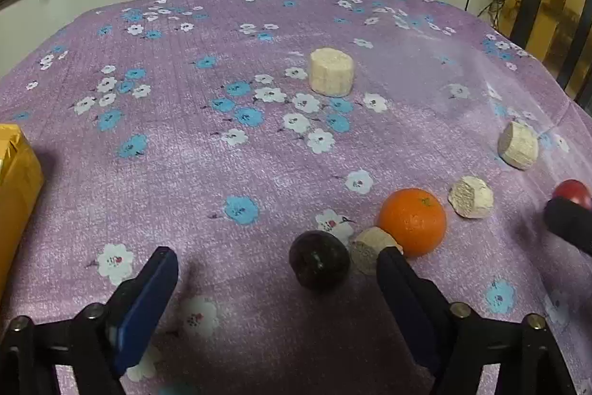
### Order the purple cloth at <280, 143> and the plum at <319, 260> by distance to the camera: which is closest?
The plum is the nearer one.

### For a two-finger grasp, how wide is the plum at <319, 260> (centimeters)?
2.5 centimeters, roughly.

